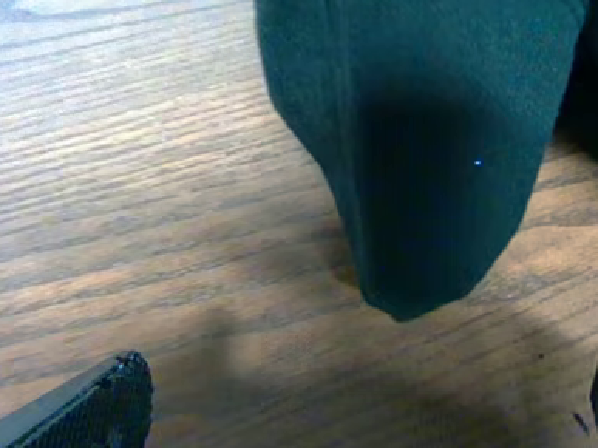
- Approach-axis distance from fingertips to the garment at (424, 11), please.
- 0.006 m
